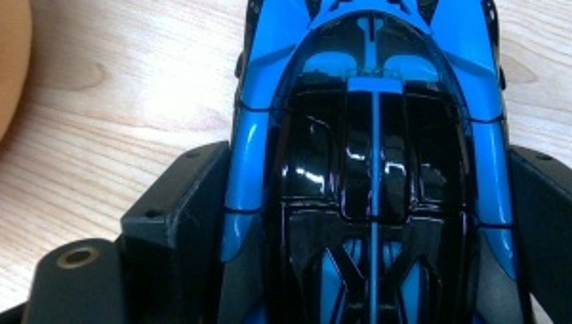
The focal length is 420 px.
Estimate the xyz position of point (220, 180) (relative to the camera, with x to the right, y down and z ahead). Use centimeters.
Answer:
(-1.2, 0.3, 8.0)

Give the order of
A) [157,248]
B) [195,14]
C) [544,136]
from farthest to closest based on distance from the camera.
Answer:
[195,14] > [544,136] > [157,248]

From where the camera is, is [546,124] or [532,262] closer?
[532,262]

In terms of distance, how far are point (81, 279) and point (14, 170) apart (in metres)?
0.115

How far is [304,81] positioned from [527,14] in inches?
4.50

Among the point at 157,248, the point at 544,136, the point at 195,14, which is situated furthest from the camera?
the point at 195,14

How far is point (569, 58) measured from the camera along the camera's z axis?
0.140m

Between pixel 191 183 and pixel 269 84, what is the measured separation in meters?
0.027

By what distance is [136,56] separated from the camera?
161mm

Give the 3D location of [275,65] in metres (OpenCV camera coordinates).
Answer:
(-0.002, -0.020, 0.088)

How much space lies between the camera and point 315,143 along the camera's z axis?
0.244 ft

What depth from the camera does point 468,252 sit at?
0.067 meters

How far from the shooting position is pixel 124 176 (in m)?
0.146

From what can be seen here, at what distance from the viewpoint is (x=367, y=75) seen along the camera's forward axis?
8.0 cm

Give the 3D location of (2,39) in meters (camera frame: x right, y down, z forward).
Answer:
(-0.082, -0.036, 0.126)

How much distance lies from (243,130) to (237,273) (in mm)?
27

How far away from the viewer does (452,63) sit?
0.085 m

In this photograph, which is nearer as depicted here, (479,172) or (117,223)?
(479,172)

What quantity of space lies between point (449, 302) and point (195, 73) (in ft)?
0.400

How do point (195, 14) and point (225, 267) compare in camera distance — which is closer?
point (225, 267)

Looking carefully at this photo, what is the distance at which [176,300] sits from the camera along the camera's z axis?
0.065 meters

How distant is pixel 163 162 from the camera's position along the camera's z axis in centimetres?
14.6

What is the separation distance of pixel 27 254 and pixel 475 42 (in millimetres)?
148
